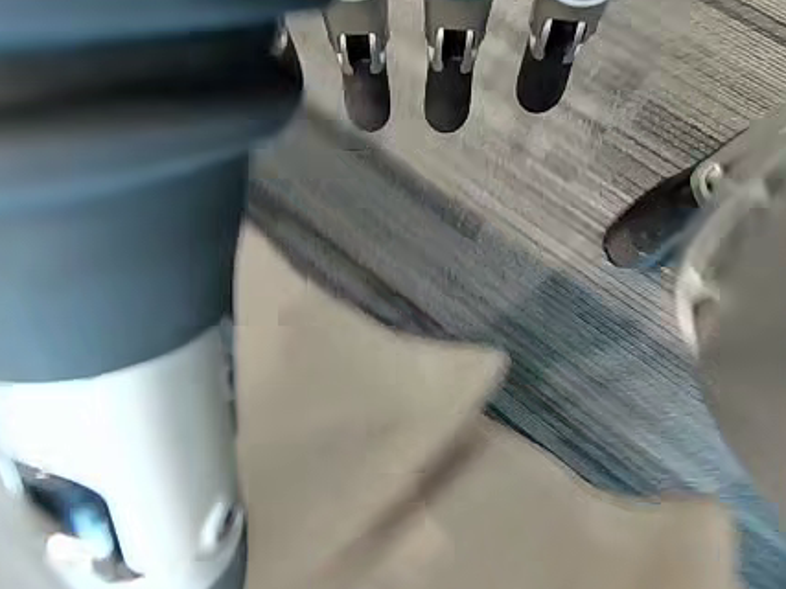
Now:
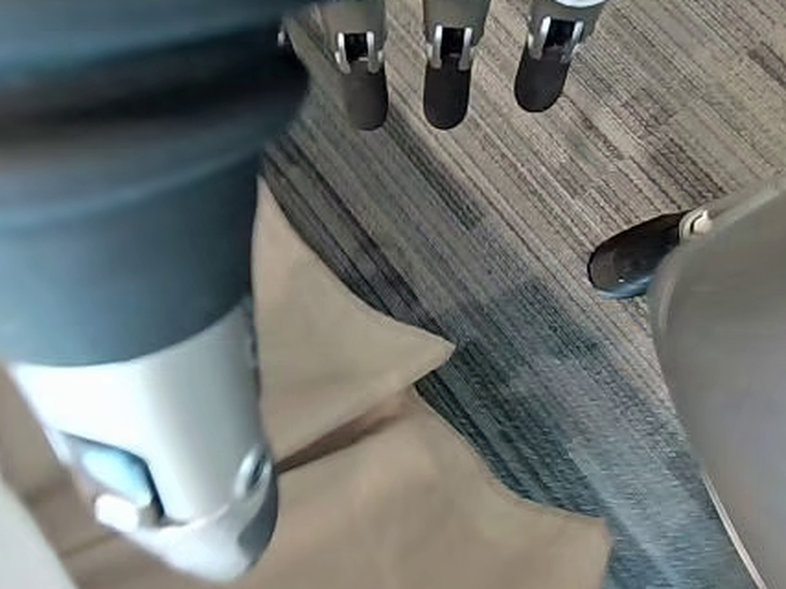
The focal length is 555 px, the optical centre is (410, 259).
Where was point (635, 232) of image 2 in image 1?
[644, 202]
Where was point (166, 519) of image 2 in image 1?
on the gripper
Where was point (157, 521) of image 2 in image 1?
on the gripper
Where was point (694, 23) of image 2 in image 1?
out of view
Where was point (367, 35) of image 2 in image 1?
on the gripper
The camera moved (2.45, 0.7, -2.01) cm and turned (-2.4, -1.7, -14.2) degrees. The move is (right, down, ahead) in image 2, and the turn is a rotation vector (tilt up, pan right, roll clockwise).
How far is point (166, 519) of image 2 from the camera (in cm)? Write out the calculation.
Match in image 1: it moves with the camera, so can't triangulate
Depth by eye ≈ 7.3 cm
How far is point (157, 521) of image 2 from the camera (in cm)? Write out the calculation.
Match in image 1: it moves with the camera, so can't triangulate
Depth by eye ≈ 7.2 cm
